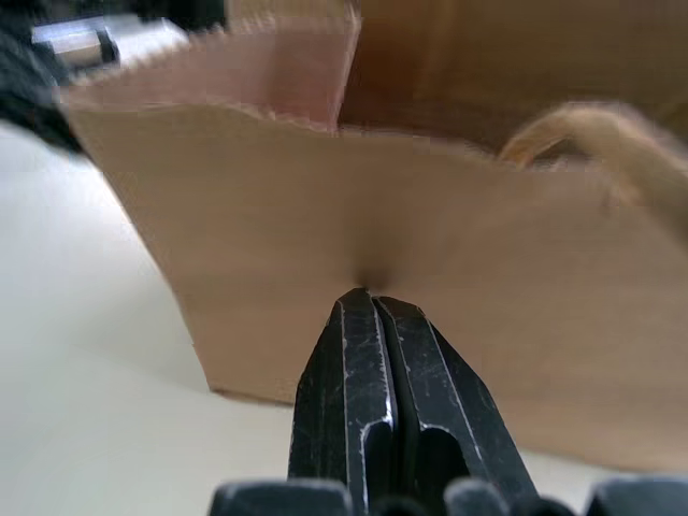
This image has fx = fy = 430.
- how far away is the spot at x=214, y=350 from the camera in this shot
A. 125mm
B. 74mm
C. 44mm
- A.
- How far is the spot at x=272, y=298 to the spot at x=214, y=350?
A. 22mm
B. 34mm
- B.
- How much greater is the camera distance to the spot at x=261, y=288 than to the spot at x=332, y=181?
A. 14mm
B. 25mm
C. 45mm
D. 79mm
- B.
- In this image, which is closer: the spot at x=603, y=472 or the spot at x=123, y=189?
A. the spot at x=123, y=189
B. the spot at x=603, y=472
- A.
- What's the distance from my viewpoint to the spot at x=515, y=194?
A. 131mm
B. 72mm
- B.
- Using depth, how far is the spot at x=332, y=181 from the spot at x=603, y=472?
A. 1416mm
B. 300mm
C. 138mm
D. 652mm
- C.
